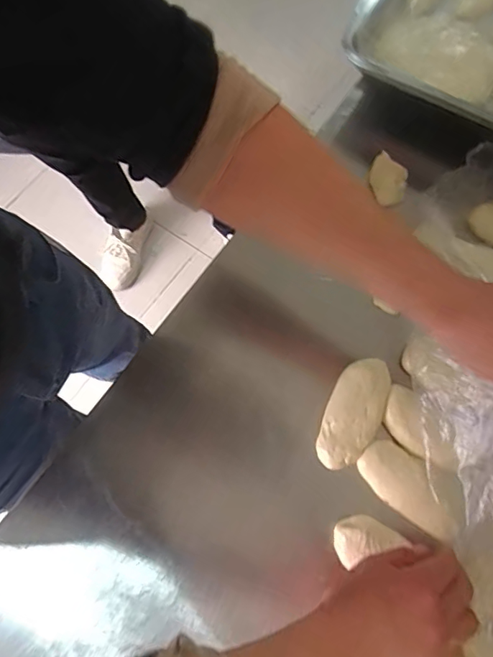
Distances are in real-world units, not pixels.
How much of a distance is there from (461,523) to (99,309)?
1.937ft

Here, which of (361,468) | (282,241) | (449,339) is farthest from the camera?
(361,468)

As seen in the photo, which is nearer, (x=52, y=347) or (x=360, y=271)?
(x=360, y=271)

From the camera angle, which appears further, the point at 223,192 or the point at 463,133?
the point at 463,133

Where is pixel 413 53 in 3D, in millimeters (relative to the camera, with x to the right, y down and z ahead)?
(224, -371, 573)

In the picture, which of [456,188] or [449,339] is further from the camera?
[456,188]

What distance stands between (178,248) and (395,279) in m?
1.30

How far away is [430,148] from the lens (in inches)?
26.50

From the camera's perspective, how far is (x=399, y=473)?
49.1 cm

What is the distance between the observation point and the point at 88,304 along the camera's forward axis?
2.367 feet

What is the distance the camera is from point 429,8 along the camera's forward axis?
596 mm

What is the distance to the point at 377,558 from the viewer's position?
417mm

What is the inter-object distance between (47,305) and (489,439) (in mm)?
528

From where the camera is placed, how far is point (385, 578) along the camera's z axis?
1.271 ft

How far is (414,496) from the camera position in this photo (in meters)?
0.48

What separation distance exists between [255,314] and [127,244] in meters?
0.76

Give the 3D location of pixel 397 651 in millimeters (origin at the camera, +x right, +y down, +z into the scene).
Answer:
(120, 249, 368)

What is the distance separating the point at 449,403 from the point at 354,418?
0.10 metres

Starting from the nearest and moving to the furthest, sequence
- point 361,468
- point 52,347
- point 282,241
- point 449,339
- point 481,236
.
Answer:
point 449,339 < point 282,241 < point 361,468 < point 481,236 < point 52,347

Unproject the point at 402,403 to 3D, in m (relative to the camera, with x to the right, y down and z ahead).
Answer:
(0.176, 0.083, 0.510)

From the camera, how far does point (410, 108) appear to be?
601 millimetres

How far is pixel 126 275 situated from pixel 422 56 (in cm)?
114.2

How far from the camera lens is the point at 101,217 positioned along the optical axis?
1408mm
